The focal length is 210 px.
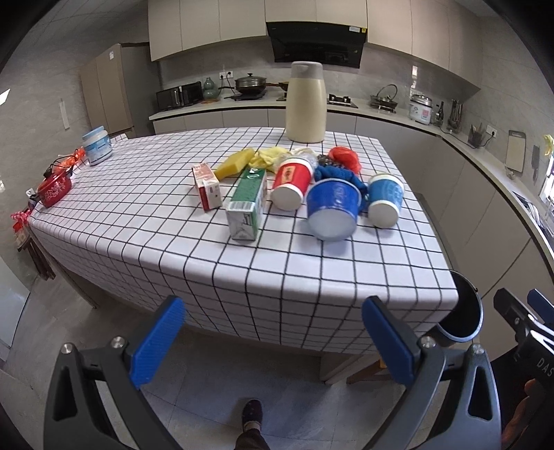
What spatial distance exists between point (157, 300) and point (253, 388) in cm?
76.0

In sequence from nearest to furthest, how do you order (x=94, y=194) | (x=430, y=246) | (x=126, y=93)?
(x=430, y=246)
(x=94, y=194)
(x=126, y=93)

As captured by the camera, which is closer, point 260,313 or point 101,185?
point 260,313

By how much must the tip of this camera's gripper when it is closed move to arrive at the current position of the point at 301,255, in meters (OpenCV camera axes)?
(0.043, -0.008, 0.153)

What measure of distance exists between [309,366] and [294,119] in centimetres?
105.6

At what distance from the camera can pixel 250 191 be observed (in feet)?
1.002

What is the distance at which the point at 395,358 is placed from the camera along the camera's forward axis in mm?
65

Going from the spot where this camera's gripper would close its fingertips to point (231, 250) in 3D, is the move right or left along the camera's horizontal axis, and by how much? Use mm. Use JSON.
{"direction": "left", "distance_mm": 55}

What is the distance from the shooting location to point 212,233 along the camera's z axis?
32.1 cm

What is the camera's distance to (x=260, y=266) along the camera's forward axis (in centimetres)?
27.2

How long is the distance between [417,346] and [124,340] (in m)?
0.118

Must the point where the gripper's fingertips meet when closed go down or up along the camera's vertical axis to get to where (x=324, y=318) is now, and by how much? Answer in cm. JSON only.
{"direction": "down", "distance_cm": 8.2}

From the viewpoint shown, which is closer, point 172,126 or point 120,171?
point 120,171

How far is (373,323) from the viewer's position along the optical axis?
9.2 centimetres

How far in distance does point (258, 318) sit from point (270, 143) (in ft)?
1.669

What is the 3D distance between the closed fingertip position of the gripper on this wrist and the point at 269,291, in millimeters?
129

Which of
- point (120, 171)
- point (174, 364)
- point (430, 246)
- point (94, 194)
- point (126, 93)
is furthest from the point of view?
point (126, 93)

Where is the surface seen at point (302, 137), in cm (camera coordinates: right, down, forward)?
(9.8, -29.7, 58.9)

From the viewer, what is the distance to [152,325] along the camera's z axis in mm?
77

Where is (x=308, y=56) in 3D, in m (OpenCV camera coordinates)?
(0.379, -1.795, 1.524)

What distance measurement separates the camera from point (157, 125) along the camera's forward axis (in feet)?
6.103

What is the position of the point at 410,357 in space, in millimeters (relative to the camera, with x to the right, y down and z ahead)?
(52, 45, 56)

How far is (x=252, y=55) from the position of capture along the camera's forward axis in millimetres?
1638

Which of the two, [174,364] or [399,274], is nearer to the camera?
[399,274]

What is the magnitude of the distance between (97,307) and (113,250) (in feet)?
4.527

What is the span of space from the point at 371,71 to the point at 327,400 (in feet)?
8.909

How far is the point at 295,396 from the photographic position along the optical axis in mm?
784
